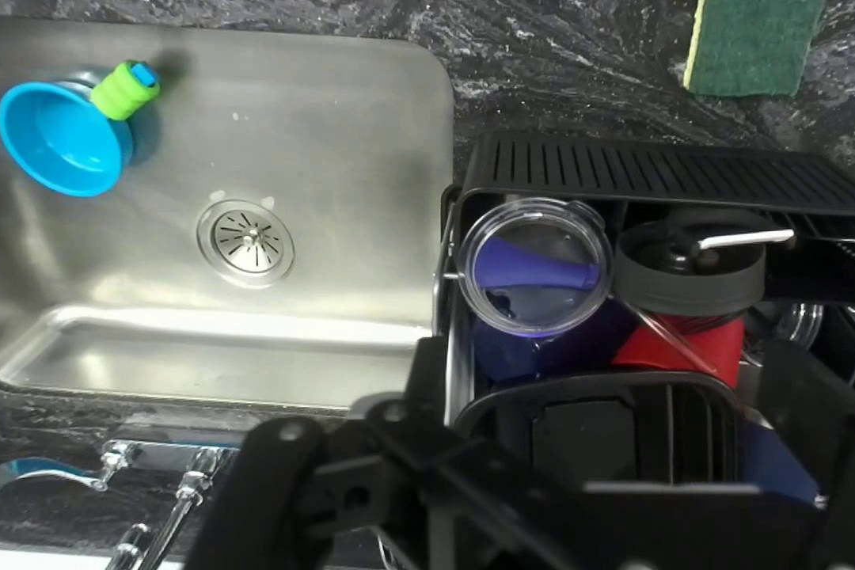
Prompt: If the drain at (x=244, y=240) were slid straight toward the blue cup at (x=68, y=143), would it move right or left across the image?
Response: left

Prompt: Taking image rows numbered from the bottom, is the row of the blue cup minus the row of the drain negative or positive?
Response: positive

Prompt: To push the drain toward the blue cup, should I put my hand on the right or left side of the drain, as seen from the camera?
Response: right

